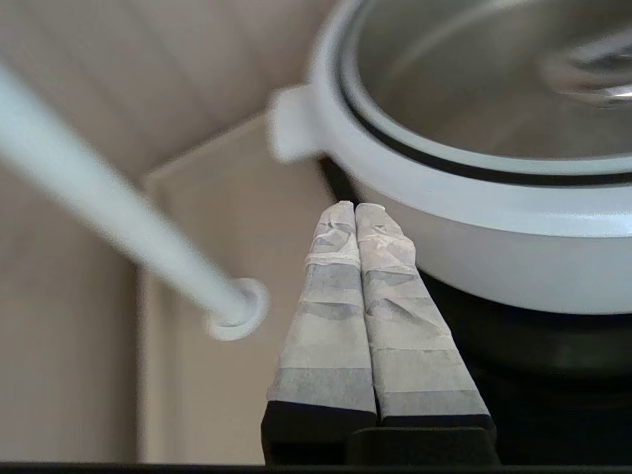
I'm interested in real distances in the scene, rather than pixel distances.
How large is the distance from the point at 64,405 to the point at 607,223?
0.331 meters

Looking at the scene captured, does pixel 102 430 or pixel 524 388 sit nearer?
pixel 524 388

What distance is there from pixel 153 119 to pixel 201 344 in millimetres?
269

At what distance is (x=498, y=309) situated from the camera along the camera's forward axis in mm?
276

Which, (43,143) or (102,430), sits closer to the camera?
(43,143)

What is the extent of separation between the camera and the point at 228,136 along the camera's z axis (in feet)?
1.600

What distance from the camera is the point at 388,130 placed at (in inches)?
9.46

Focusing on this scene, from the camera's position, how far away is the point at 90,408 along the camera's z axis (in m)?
0.301

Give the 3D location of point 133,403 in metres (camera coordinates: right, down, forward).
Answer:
(-0.145, 0.133, 0.338)

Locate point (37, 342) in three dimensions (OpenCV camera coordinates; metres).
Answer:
(-0.188, 0.071, 0.286)

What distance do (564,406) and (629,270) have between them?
0.086 m

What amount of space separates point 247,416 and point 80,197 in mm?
182

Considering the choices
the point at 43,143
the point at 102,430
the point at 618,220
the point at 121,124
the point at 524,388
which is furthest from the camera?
the point at 121,124

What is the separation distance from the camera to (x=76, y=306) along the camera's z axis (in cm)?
32.9

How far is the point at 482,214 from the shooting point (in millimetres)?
194

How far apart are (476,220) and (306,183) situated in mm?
236

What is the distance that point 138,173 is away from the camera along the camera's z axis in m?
0.516

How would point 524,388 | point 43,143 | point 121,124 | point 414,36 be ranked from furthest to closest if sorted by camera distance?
point 121,124
point 414,36
point 524,388
point 43,143

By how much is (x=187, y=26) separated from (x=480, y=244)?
0.357 meters

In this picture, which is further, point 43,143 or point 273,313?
point 273,313

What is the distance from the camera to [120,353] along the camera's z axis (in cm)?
34.8

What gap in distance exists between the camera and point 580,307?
0.240m

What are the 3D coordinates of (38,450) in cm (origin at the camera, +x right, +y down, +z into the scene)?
(-16.8, 13.0, 25.5)
